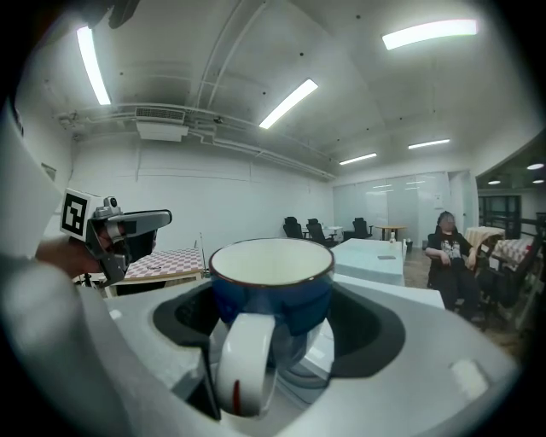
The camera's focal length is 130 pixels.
Between pixel (251,167) and pixel (283,199), how much farther out is the latter, in m? No need to be exact.
Answer: That's about 0.7 m.
what's the real distance pixel (293,171) to pixel (372,256)
Answer in m. No need to be exact.
Answer: approx 4.0 m
Compute the depth difference, pixel (293,171) minus pixel (372,256). Answer in m. No need to be exact.
Answer: Estimated 3.4 m.
Quick one: depth of pixel (246,136), in m? No need to be exact.
Answer: The depth is 3.2 m.
Can you tell how far pixel (212,229) is from the camera, in m? No need to be exact.
Answer: Roughly 2.9 m.
How far apart, point to point, are pixel (251,167) and pixel (283,199), in m? No need to be exact.
Answer: Around 1.4 m.
Can you estimate how far pixel (246,136) is from pixel (212,229), in m? No need to be exact.
Answer: 2.7 m
